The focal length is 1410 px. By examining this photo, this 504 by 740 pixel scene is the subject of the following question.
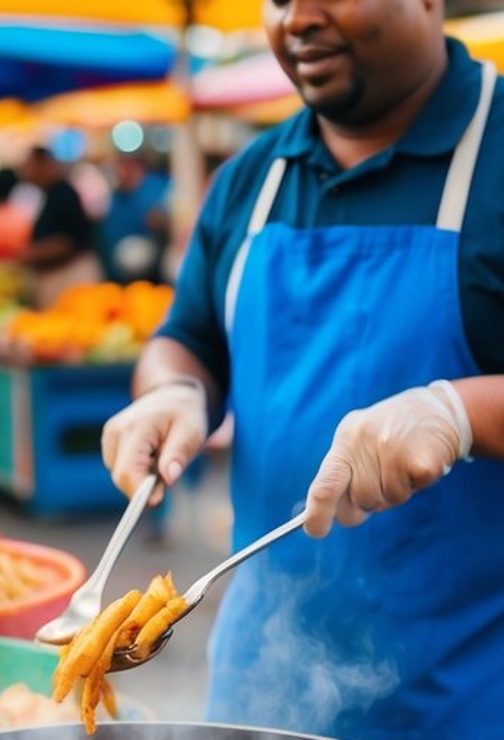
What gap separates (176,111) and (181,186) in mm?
7966

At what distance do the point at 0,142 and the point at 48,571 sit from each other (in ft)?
113

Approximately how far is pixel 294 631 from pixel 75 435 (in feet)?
25.3

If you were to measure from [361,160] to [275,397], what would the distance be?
0.50 meters

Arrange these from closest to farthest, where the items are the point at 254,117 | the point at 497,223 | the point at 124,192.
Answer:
the point at 497,223 → the point at 124,192 → the point at 254,117

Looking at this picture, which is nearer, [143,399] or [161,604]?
[161,604]

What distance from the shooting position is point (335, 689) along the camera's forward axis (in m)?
2.65

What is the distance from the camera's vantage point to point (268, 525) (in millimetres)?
2810

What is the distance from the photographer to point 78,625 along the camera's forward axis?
219 cm

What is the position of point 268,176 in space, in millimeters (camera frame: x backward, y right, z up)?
(-2985, 33, 409)

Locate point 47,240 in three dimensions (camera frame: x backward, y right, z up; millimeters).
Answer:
(-11716, -1719, 1087)

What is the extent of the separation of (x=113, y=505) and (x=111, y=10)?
3631mm

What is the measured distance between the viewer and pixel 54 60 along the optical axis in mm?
11198

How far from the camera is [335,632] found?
2.63 meters

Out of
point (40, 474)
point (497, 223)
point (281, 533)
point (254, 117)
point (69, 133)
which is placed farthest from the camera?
point (69, 133)

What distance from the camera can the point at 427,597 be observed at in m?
2.55

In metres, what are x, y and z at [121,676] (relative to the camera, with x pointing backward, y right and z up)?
(-6.52, -0.61, -1.42)

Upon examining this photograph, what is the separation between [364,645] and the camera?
2605 millimetres

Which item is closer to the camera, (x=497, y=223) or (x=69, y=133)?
(x=497, y=223)

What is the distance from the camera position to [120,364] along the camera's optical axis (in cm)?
1029

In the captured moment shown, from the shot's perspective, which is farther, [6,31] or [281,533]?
[6,31]

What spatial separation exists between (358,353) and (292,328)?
17 cm

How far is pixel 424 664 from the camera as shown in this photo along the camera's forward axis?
8.39ft
